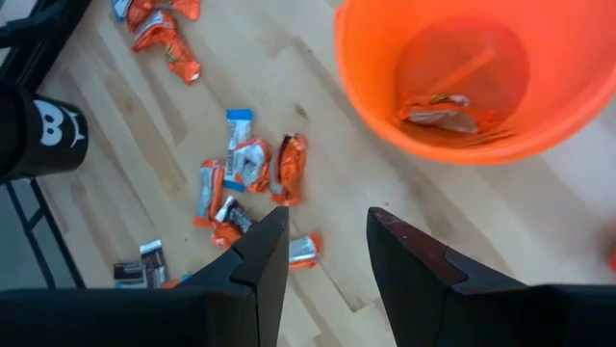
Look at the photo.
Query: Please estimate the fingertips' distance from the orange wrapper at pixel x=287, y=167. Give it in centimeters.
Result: 21.5 centimeters
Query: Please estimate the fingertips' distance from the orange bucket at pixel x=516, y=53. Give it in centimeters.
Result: 24.5 centimeters
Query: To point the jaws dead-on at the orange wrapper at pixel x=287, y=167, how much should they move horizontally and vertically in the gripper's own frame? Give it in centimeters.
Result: left 3.0 centimeters, then down 5.2 centimeters
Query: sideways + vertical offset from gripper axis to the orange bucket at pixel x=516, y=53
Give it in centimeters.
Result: right 16.1 centimeters, then up 5.7 centimeters
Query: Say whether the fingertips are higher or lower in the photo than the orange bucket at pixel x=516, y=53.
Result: lower
